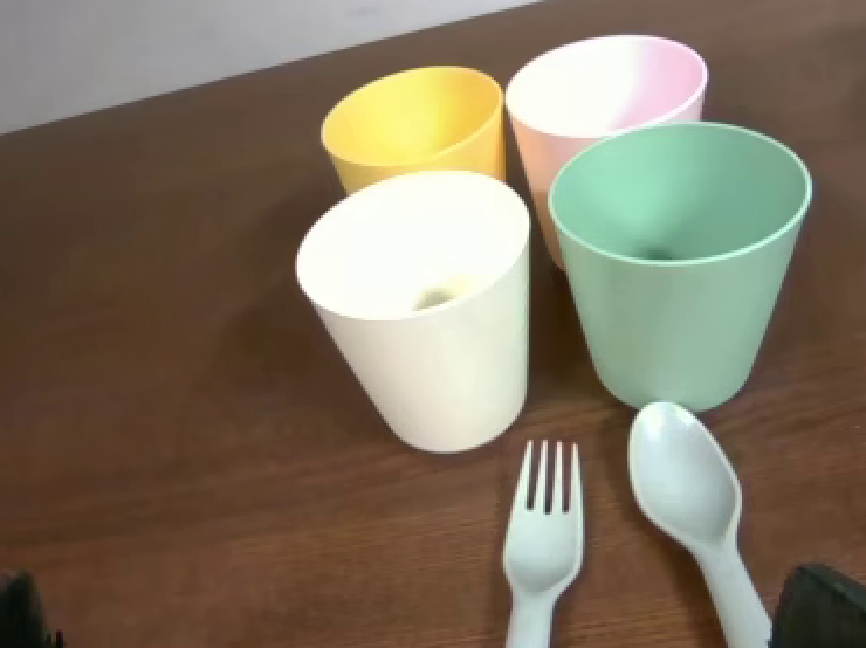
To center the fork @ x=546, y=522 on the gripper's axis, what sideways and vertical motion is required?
You'd move 4 cm right and 9 cm down.

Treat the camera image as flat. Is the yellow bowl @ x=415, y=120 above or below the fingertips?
The yellow bowl @ x=415, y=120 appears above the fingertips in the camera image.

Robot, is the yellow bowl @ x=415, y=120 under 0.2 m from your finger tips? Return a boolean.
false

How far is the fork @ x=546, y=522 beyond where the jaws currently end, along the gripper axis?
13 cm ahead.

